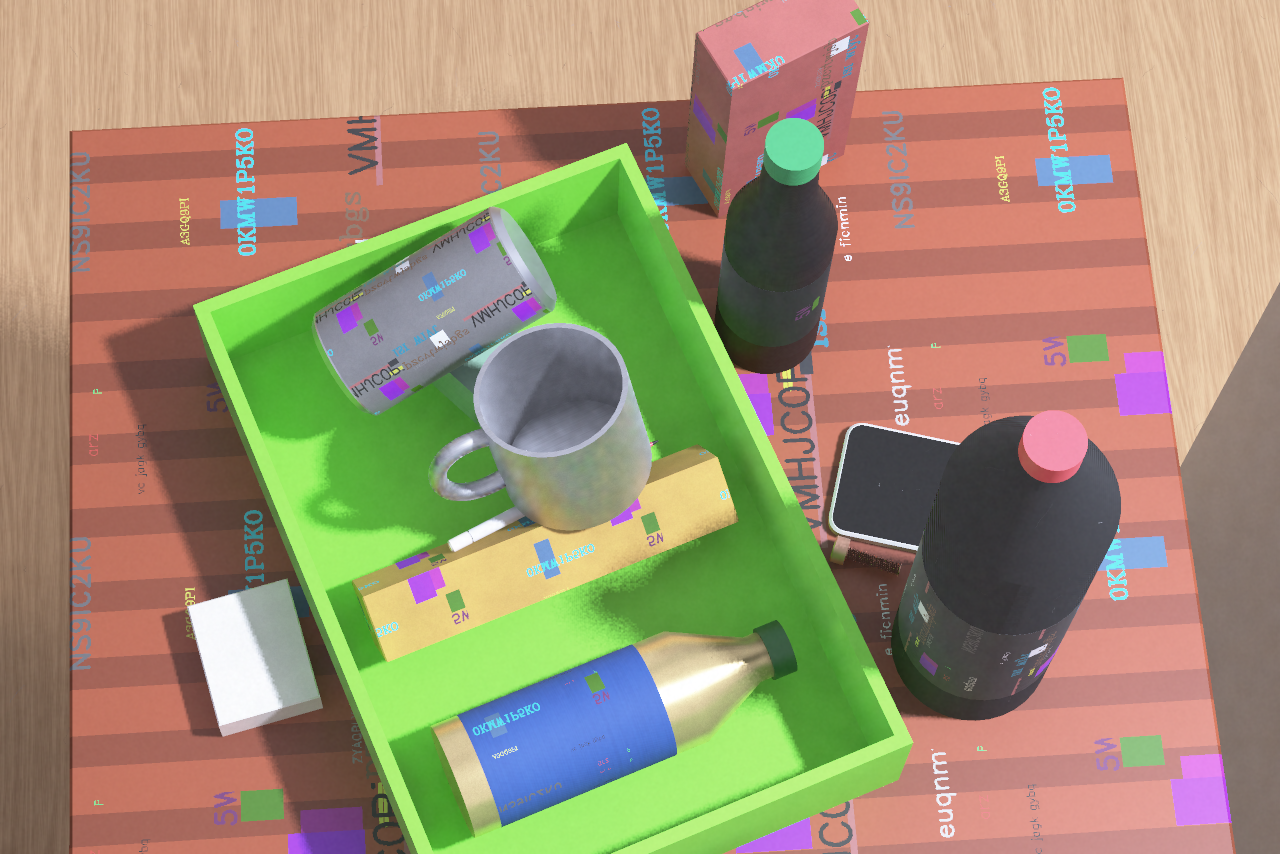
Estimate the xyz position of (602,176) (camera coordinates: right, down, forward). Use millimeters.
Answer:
(-21, -142, 1698)

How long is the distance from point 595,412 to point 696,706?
0.583 feet

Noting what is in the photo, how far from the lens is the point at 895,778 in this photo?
64.08 inches

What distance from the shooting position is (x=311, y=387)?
1.708 meters

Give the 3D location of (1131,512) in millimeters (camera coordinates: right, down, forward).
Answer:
(278, 48, 1695)

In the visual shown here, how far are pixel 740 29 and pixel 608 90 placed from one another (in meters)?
1.192

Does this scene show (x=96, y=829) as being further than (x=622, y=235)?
No

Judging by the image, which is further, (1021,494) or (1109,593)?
(1109,593)

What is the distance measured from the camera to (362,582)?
1632 millimetres

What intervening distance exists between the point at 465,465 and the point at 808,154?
0.989 ft

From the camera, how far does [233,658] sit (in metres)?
1.627

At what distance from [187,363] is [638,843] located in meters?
0.400

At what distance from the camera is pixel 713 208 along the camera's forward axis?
5.761 ft

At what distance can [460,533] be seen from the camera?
167.7cm

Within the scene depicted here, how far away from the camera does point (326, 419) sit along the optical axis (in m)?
1.701

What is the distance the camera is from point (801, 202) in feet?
5.079

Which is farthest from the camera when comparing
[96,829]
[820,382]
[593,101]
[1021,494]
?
[593,101]
